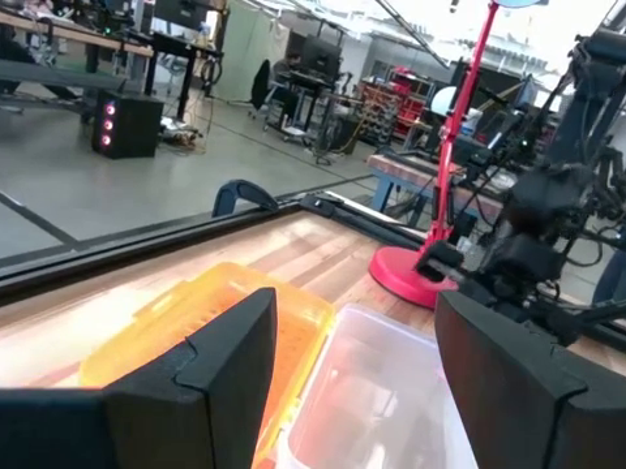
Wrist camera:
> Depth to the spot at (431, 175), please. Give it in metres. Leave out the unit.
1.84
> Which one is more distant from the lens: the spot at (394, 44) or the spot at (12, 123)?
spot at (394, 44)
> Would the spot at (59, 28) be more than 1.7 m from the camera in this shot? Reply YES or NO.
YES
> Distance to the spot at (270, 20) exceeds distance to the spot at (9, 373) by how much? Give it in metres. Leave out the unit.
4.59
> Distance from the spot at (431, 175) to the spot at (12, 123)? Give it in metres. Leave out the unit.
3.26
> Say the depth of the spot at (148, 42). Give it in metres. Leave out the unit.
3.46
